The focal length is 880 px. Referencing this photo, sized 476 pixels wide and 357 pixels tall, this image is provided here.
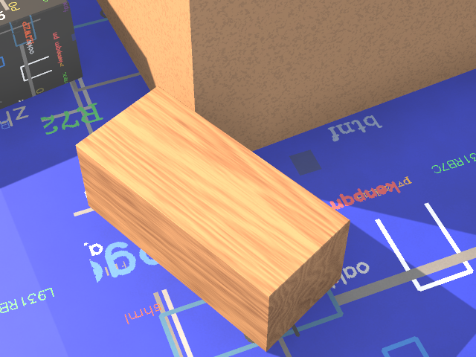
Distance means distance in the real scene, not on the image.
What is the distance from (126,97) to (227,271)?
171 mm

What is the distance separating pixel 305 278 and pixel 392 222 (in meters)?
0.086

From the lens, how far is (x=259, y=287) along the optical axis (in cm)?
38.6

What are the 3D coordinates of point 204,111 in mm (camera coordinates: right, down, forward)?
(-18, -35, 458)

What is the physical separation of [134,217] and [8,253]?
73 mm

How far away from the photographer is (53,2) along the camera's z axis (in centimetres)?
49.3

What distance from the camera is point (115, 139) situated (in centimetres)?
44.0

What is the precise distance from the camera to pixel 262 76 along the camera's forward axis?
0.460 meters

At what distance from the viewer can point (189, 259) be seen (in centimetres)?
42.2

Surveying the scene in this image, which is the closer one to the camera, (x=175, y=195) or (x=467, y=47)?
(x=175, y=195)

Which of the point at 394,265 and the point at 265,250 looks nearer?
the point at 265,250

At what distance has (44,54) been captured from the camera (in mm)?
510

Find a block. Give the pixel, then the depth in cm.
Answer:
[214,214], 41.1 cm

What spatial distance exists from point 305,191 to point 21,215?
15.8cm

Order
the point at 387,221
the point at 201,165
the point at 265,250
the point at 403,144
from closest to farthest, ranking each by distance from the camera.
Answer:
the point at 265,250 < the point at 201,165 < the point at 387,221 < the point at 403,144

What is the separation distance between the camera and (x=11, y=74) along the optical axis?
0.507 metres

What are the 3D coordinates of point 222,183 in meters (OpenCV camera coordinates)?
(-0.007, 0.002, 0.423)

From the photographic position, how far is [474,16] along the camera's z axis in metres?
0.505
